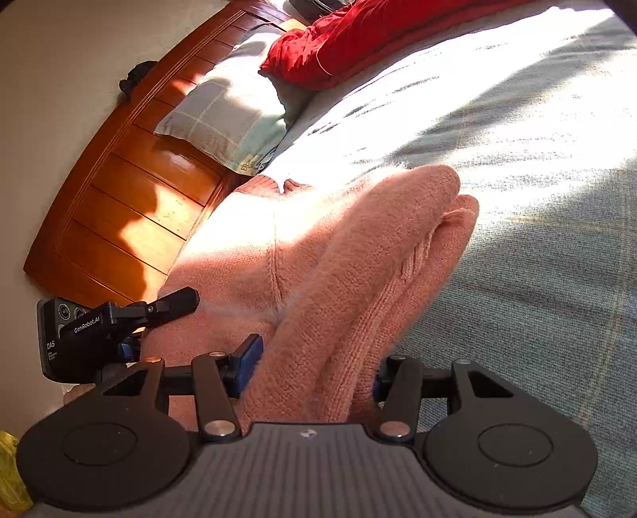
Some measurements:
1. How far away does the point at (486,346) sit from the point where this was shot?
14.2 centimeters
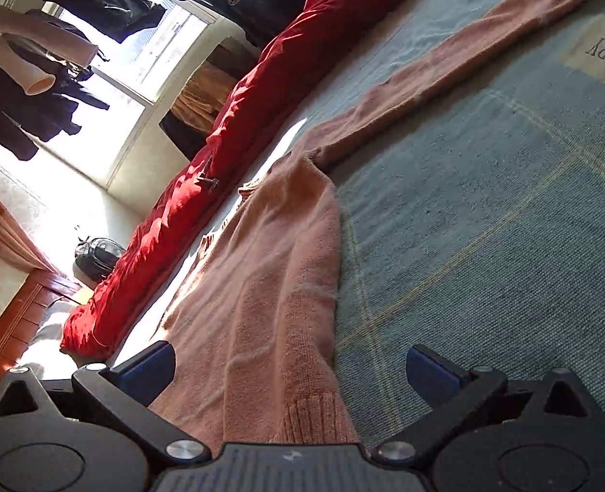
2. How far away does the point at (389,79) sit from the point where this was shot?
39.0 centimeters
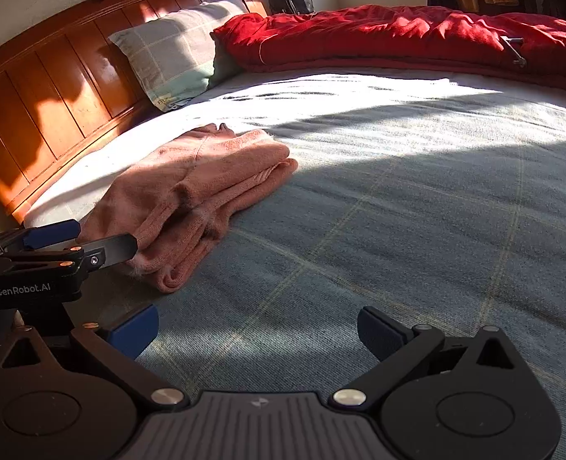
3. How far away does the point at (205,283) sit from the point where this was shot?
28.8 centimeters
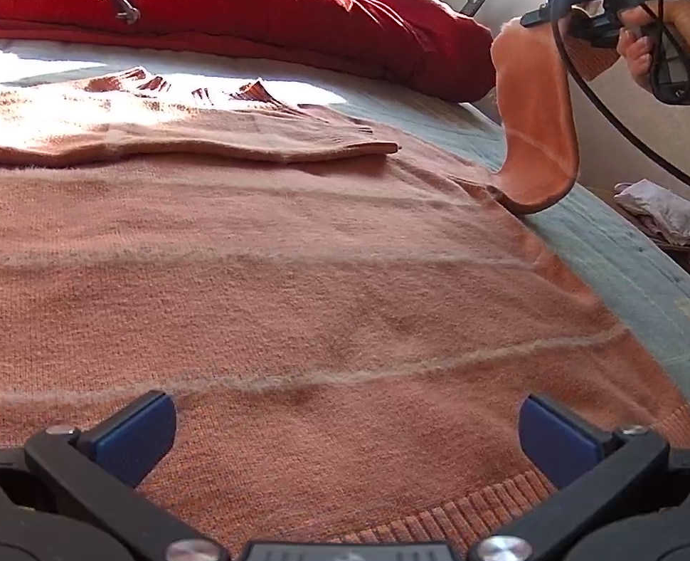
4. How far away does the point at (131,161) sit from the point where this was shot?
34.1 centimeters
